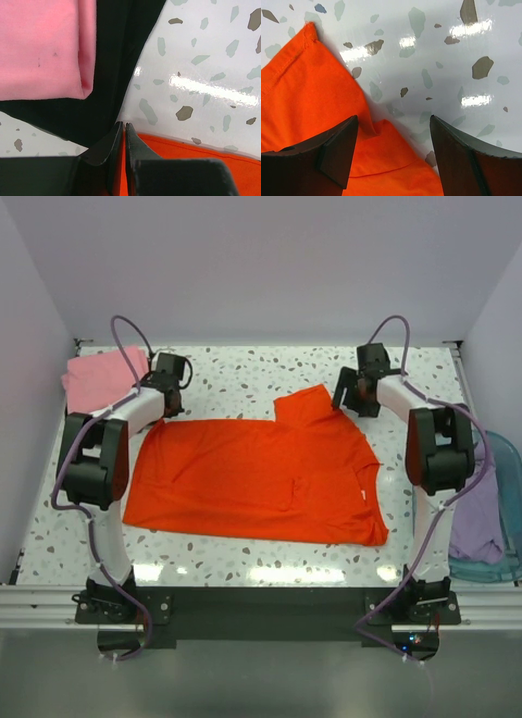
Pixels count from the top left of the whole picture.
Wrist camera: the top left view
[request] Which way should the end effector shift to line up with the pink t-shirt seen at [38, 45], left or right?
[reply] I'd say left.
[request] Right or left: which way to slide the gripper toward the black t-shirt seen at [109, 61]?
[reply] From what I can see, left.
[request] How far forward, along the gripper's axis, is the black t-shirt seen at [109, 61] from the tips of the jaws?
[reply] 0.036 meters more.
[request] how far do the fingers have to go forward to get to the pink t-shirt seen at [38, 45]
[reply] I'd say 0.026 meters.
